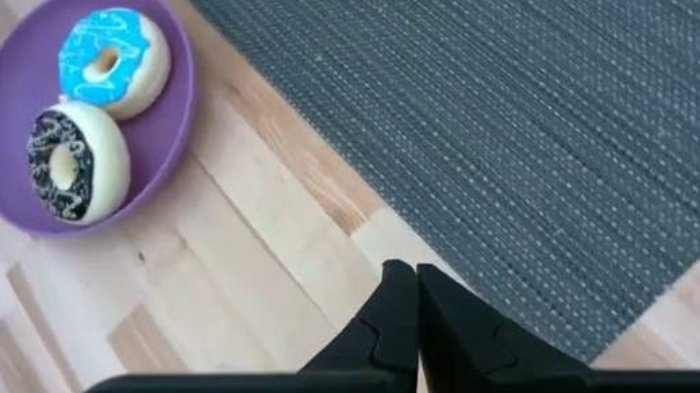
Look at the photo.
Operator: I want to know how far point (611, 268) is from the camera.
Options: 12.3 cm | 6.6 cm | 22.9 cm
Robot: 22.9 cm
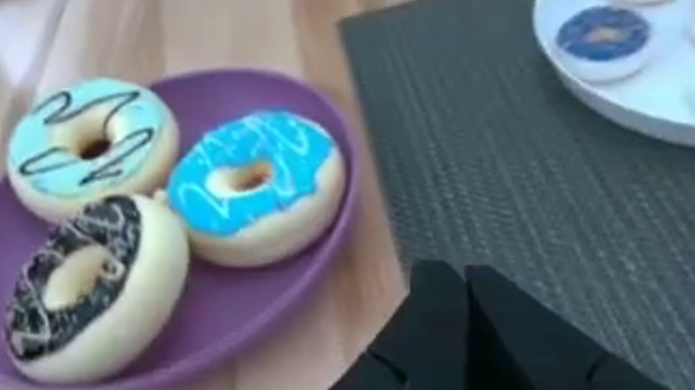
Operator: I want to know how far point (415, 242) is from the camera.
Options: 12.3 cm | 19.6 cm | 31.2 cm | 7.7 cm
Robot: 31.2 cm
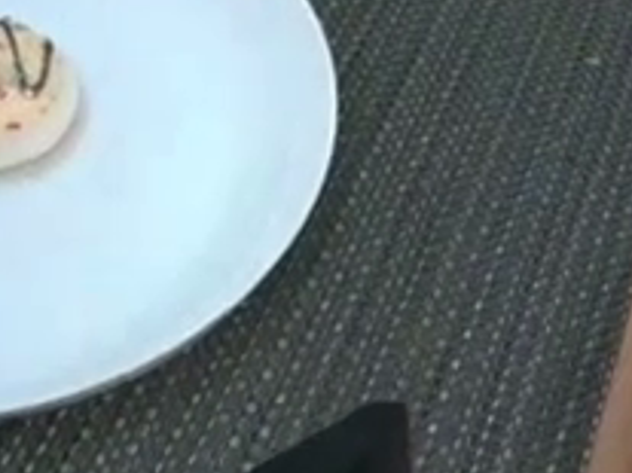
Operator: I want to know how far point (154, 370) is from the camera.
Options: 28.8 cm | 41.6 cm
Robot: 28.8 cm
